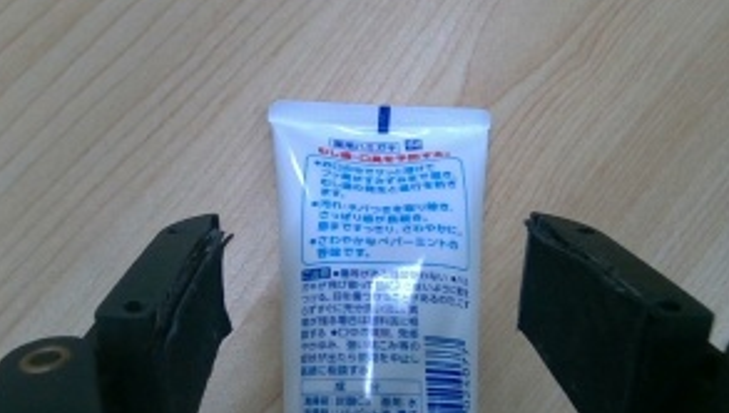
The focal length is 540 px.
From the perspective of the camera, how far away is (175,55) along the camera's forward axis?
16.1cm

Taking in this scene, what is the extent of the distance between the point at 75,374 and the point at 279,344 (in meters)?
0.086

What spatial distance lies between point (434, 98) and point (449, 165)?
2.8 centimetres

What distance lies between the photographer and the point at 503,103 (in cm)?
16.5

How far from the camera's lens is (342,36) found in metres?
0.167

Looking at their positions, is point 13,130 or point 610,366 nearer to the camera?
point 610,366

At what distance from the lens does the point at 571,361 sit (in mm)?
87

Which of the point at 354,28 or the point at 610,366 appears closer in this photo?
the point at 610,366

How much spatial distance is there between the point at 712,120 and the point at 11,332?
0.209 m

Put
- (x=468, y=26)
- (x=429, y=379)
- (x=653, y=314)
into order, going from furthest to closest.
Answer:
(x=468, y=26) > (x=429, y=379) > (x=653, y=314)

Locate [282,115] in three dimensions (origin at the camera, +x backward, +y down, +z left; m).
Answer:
(-0.150, -0.025, 0.023)

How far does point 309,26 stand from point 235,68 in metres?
0.027

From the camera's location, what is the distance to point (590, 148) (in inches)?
6.43

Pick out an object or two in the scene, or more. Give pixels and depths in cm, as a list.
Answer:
- printed tube [381,297]: 12.3 cm

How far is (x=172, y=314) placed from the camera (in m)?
0.072

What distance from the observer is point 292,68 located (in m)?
0.163

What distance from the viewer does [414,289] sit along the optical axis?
125mm

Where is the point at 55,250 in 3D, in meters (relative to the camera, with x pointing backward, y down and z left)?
(-0.145, 0.012, 0.087)
